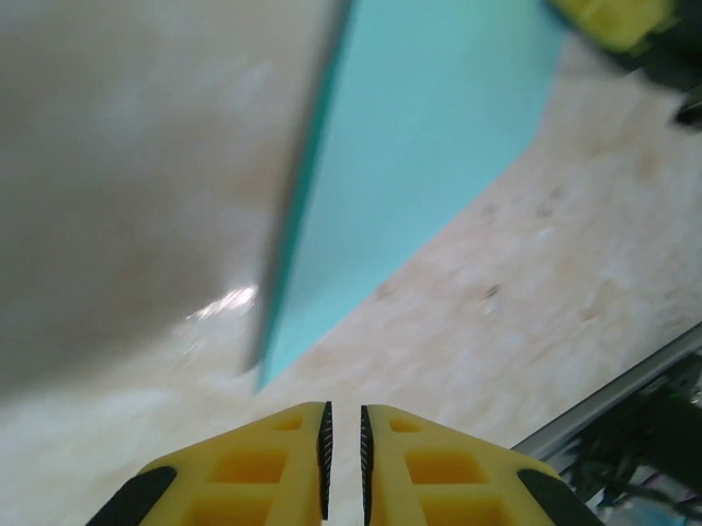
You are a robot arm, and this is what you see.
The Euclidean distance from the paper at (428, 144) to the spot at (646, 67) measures 2.8 inches.
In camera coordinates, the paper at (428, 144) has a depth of 5.6 inches.
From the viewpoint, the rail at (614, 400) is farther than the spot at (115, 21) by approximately 9.0 inches.
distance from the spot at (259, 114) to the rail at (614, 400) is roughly 13.1 inches
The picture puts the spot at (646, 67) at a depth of 5.2 inches.
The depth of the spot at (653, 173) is 9.5 inches.
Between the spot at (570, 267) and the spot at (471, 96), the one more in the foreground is the spot at (471, 96).
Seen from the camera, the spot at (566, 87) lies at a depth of 6.8 inches.
